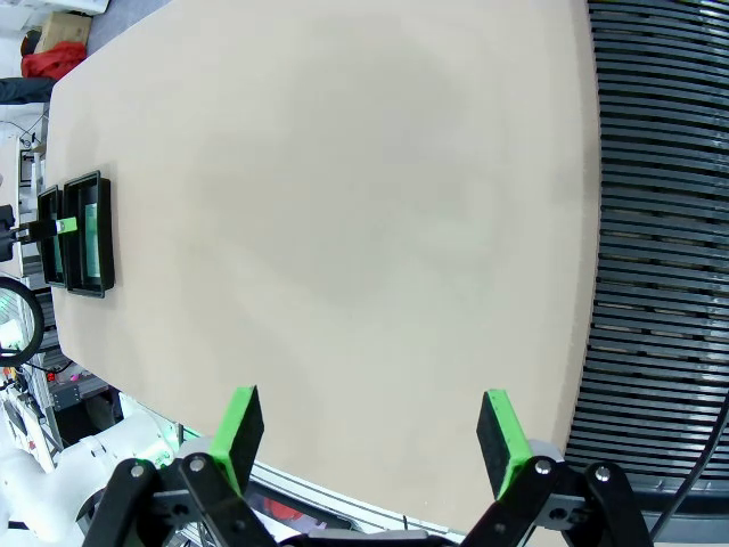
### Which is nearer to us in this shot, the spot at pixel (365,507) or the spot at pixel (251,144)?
Pretty sure it's the spot at pixel (251,144).

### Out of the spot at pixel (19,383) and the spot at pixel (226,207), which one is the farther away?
The spot at pixel (19,383) is the farther one.

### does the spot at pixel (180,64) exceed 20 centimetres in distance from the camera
Yes

